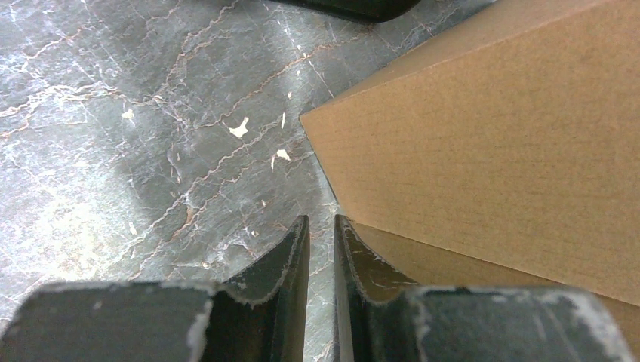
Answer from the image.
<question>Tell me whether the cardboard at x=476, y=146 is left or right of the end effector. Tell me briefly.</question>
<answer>To line up with the cardboard at x=476, y=146, the gripper must shift right.</answer>
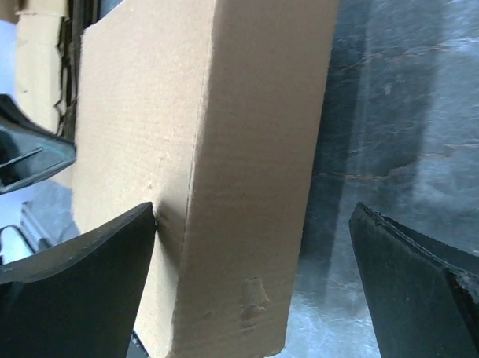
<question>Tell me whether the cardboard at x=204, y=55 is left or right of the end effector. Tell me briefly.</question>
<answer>To line up with the cardboard at x=204, y=55, the gripper must shift left.</answer>
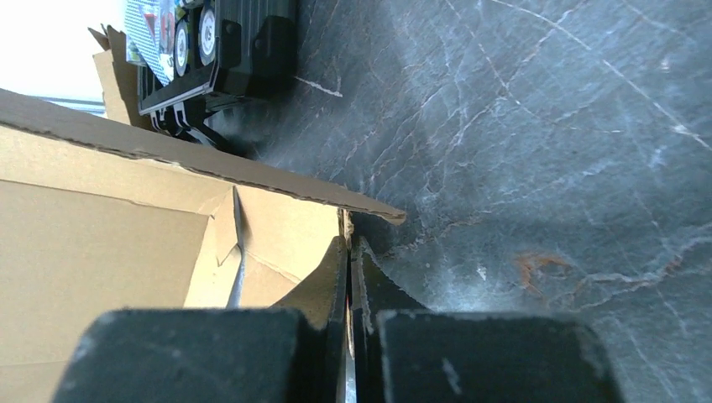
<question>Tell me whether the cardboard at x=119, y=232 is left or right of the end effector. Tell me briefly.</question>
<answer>To line up with the cardboard at x=119, y=232, the gripper must shift left.</answer>
